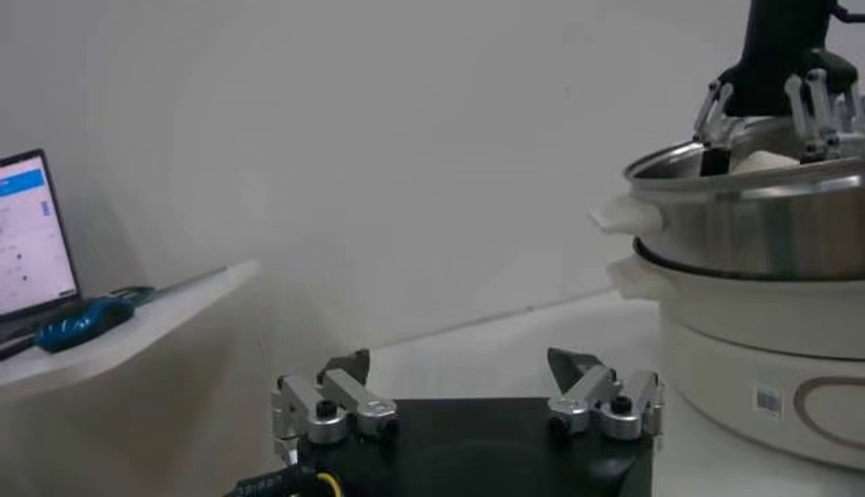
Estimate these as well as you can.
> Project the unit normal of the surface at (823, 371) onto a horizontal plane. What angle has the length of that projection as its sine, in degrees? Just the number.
81
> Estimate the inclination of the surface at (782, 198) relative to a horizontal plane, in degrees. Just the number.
90
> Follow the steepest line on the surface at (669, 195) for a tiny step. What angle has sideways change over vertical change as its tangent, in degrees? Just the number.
3
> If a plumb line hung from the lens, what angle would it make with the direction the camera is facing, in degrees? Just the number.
78
